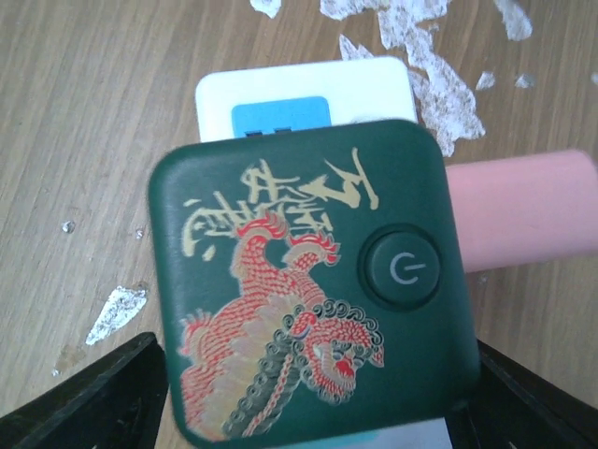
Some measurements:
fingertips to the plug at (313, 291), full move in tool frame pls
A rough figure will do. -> Right by 0 centimetres, up by 3 centimetres, back by 2 centimetres
